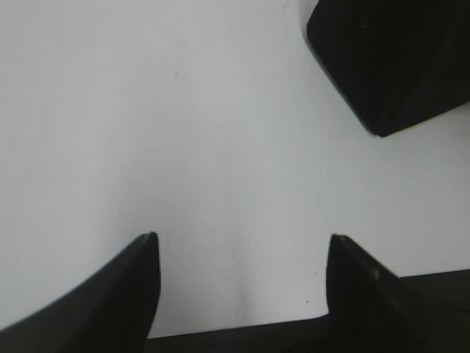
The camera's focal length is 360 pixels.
**tell me up or down in the wrist image to point at the bag seen at (393, 62)
Use a full sentence.**
In the camera picture, the jaws need to travel toward the bag seen at (393, 62) by going up.

**How far forward along the tool axis does the bag seen at (393, 62) sit relative to the gripper's fingertips? [millimeters] Use a full sentence.**
Looking down the gripper's axis, the fingertips are behind the bag seen at (393, 62) by 240 mm.

**right of the claw: the bag seen at (393, 62)?**
yes

